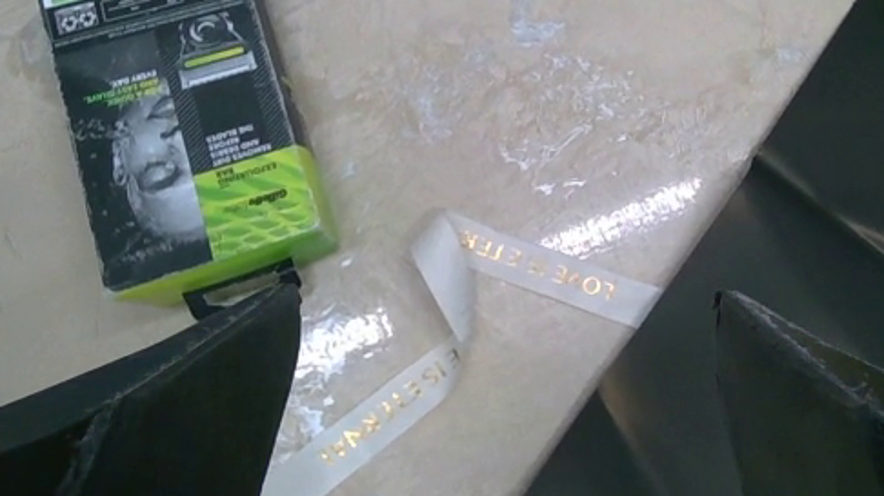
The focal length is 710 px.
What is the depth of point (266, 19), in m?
0.37
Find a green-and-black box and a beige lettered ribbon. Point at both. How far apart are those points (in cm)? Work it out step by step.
Green-and-black box: at (197, 171), depth ~ 32.8 cm
Beige lettered ribbon: at (455, 249), depth ~ 36.1 cm
Gap in the image plane ~ 12.3 cm
Depth gap = 36.1 - 32.8 = 3.3 cm
Straight-line distance = sqrt(gap in the image plane**2 + depth gap**2) = sqrt(12.3**2 + 3.3**2) = 12.7 cm
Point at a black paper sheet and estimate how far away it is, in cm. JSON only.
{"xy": [855, 231], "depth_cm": 40.8}
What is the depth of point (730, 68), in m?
0.43
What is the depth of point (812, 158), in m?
0.42
